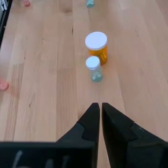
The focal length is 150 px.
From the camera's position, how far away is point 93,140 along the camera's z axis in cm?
5.8

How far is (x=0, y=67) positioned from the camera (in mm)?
425

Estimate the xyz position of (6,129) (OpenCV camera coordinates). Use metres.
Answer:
(-0.171, 0.100, 0.332)

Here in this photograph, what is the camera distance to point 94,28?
0.411m

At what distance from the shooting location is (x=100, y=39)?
30.1 centimetres

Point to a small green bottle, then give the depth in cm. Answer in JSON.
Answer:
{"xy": [94, 68], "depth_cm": 28.4}

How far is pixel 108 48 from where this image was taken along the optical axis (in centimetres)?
37.1

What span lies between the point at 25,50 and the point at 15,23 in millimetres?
146

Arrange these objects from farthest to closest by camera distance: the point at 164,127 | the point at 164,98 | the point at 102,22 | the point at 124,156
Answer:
the point at 102,22 → the point at 164,98 → the point at 164,127 → the point at 124,156

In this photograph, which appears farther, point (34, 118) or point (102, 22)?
point (102, 22)

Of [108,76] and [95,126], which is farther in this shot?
[108,76]

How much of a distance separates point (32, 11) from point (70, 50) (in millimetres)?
246

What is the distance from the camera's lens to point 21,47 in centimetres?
44.3

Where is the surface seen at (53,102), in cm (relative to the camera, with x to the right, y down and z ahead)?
(-6.7, 4.2, 33.6)

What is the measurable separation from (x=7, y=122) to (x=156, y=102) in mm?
321

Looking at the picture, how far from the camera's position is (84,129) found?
0.215 ft

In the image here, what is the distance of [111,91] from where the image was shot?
1.042 feet

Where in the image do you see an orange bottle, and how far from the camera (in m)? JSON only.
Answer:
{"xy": [97, 46], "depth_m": 0.295}

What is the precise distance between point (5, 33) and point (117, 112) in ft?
1.710
